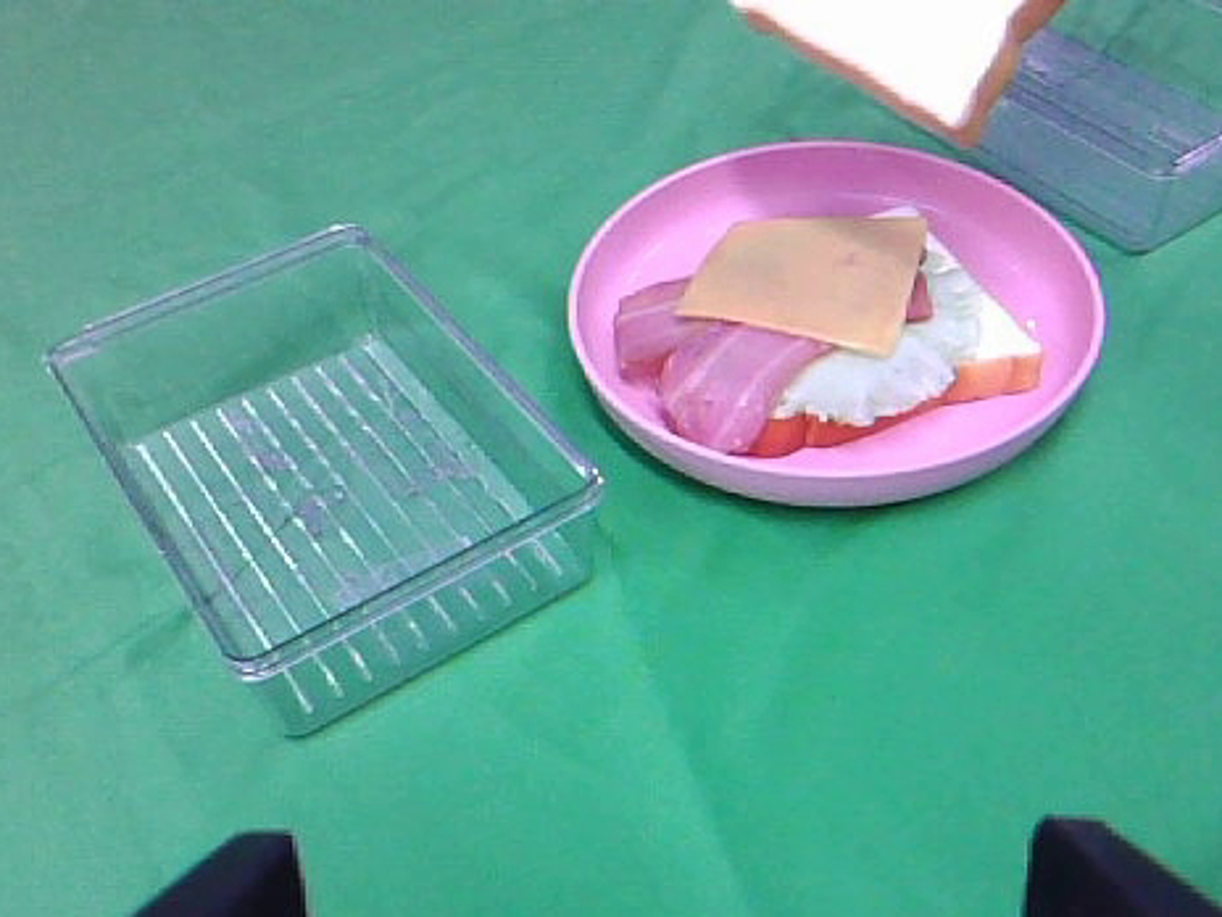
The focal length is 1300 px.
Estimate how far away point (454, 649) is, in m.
0.445
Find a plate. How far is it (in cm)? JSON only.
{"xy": [1012, 243], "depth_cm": 55.3}
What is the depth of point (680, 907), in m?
0.384
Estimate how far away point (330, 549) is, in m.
0.481
